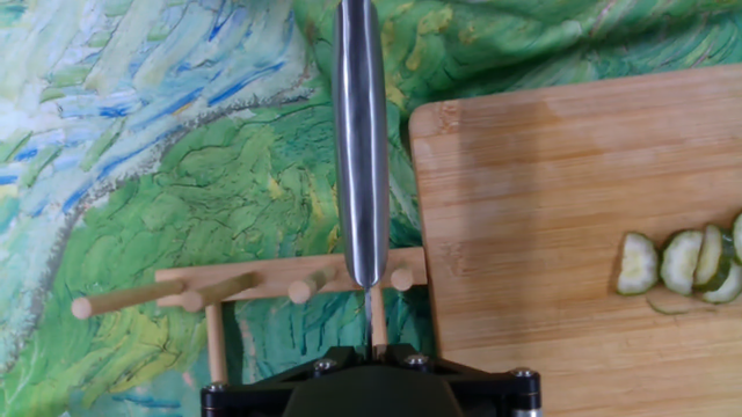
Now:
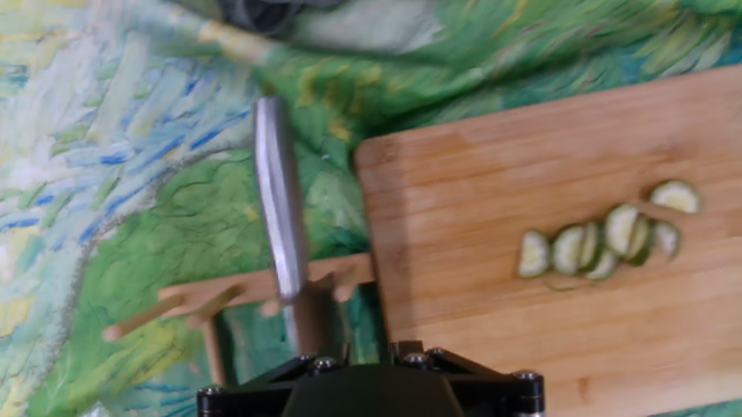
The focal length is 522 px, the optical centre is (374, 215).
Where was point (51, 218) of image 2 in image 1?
[32, 176]
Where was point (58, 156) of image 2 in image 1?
[49, 103]
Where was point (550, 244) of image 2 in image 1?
[658, 252]
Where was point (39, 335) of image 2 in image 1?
[3, 321]
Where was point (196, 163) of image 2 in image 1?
[214, 122]
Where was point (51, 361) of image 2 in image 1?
[13, 356]
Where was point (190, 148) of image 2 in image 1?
[208, 104]
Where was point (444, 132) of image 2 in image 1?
[526, 100]
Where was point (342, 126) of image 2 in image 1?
[397, 86]
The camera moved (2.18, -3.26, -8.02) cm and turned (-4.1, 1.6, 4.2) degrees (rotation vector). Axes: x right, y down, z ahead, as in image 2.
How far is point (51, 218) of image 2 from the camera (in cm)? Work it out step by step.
Match in image 1: (32, 176)
Lens distortion: small
With the camera's turn undone = (32, 176) rotated by (4.1, -1.6, -4.2) degrees = (5, 164)
Disparity in y = 164 - 218 = -54 px
Pixels from centre = 164 - 215 = -51 px
Depth = (focal length * move down - pixels from centre * move ahead) / disparity = (522 * (-3.26) - (-51) * (-8.02)) / (-54) = (-1701.72 - 409.02) / (-54) = -2110.74 / (-54) = 39.1 cm
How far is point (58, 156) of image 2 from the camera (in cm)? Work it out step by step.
Match in image 1: (49, 103)
Lens distortion: small
With the camera's turn undone = (49, 103) rotated by (4.1, -1.6, -4.2) degrees = (14, 87)
Disparity in y = 87 - 156 = -69 px
Pixels from centre = 87 - 215 = -128 px
Depth = (focal length * move down - pixels from centre * move ahead) / disparity = (522 * (-3.26) - (-128) * (-8.02)) / (-69) = (-1701.72 - 1026.56) / (-69) = -2728.28 / (-69) = 39.5 cm
